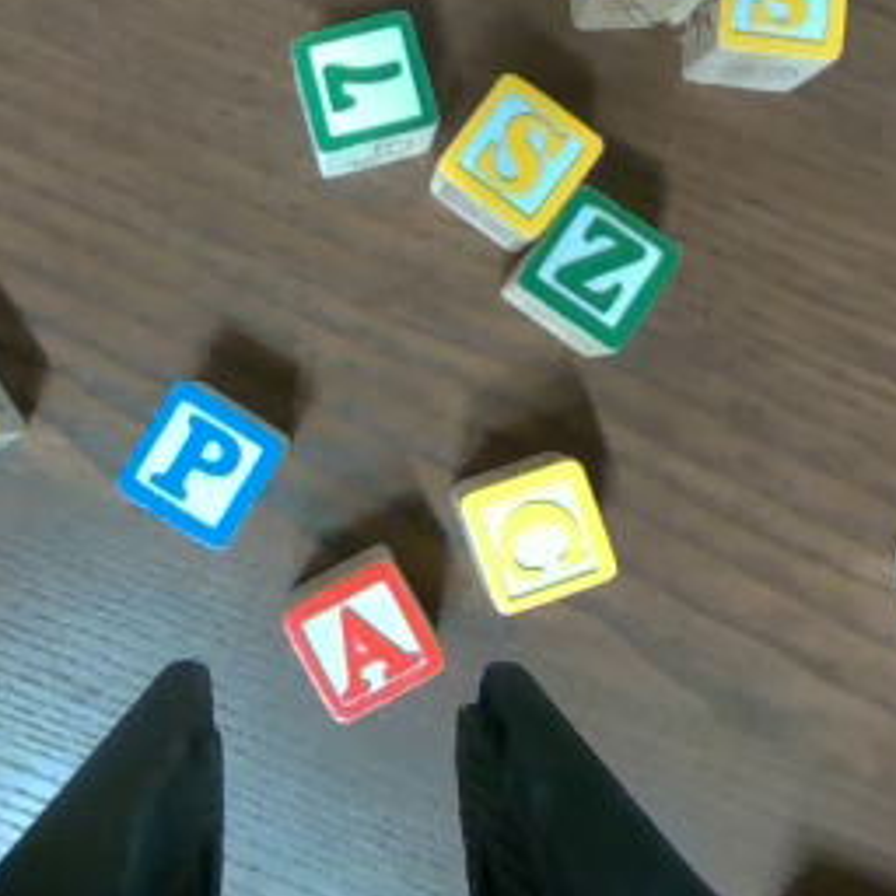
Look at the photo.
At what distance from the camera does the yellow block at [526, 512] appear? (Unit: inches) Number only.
10.5
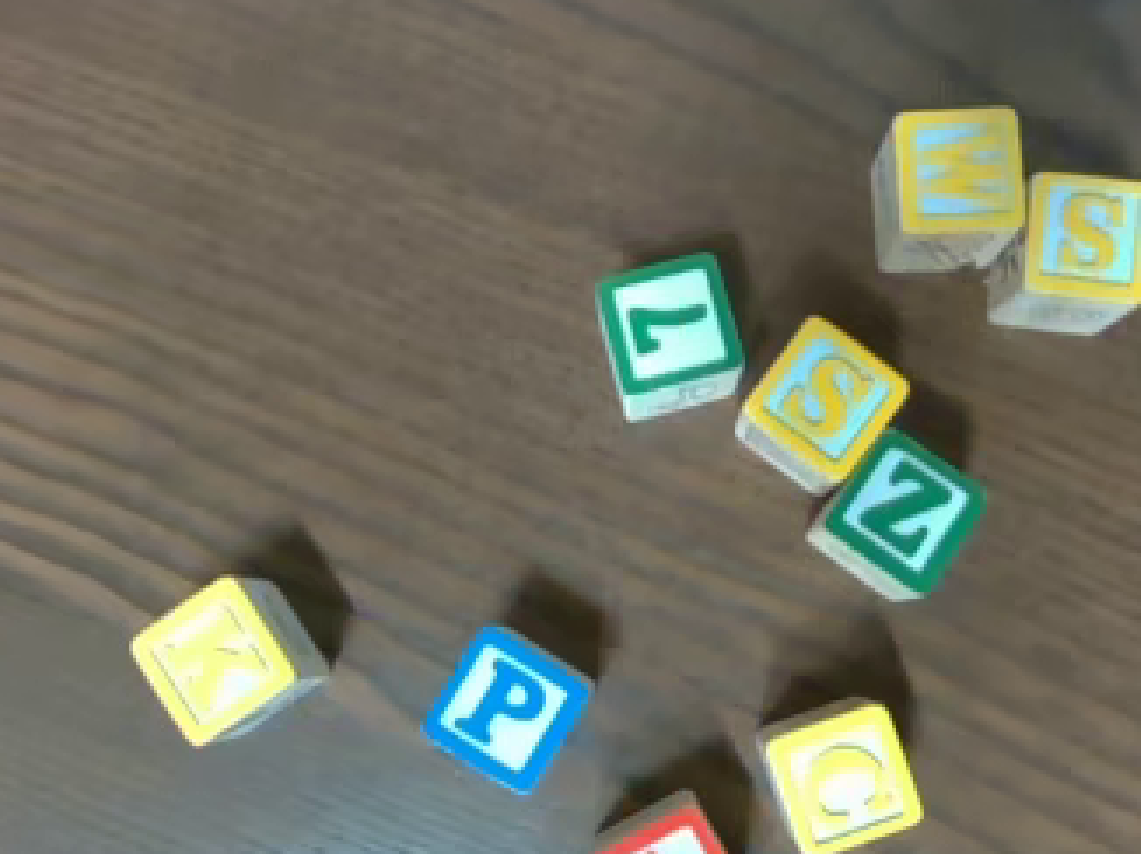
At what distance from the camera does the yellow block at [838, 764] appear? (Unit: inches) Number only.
10.5
